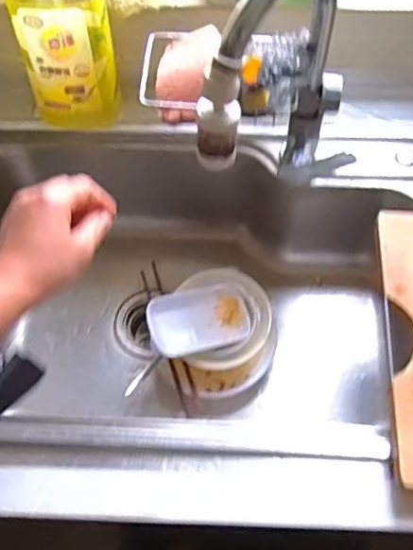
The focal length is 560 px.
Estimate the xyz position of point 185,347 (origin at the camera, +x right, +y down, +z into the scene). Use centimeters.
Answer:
(-2.8, 10.0, 77.1)

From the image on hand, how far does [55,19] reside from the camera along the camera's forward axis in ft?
2.17

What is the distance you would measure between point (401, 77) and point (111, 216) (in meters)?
0.51

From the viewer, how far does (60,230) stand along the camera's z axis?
0.46 m

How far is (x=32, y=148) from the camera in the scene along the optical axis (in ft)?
2.60

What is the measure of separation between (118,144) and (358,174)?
34.3 cm

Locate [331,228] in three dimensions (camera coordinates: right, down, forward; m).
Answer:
(0.201, -0.074, 0.908)

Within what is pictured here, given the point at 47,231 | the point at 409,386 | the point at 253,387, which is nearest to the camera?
the point at 47,231

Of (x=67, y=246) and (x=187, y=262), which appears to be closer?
(x=67, y=246)

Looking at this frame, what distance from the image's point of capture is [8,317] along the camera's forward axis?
42.5 cm

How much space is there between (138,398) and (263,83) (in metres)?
0.47

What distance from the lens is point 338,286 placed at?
0.90 meters

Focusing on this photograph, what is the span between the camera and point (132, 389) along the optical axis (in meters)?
0.79

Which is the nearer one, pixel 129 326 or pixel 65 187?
pixel 65 187

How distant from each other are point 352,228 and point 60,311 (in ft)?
1.57

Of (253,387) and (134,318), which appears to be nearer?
(253,387)

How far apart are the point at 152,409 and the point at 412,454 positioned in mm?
387

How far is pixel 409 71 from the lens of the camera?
0.80 metres

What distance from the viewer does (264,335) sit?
2.588 feet

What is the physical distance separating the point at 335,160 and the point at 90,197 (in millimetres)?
307

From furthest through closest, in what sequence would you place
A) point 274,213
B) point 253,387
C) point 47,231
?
point 274,213 > point 253,387 > point 47,231

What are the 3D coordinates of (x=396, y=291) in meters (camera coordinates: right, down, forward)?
(0.215, 0.019, 0.634)

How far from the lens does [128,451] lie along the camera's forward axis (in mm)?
603
